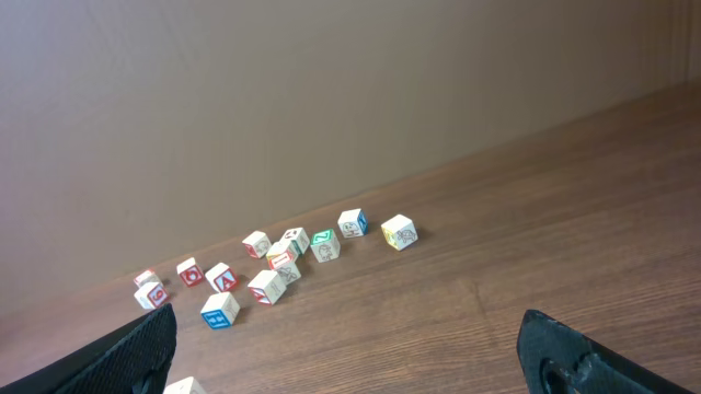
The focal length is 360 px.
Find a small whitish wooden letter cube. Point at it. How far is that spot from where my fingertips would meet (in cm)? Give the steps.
Where the fingertips would meet: at (346, 326), depth ≈ 9.5 cm
Small whitish wooden letter cube: at (398, 228), depth ≈ 44.4 cm
Forward = object depth - fingertip depth = 44.4 - 9.5 = 34.9 cm
Right of the fingertips ≈ 6.4 cm
Down from the fingertips ≈ 0.5 cm
Distance = √(forward² + right² + down²) = √(34.9² + 6.4² + 0.5²) = 35.5 cm
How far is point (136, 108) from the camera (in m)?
0.58
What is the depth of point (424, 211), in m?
0.51
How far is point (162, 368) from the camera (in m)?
0.09
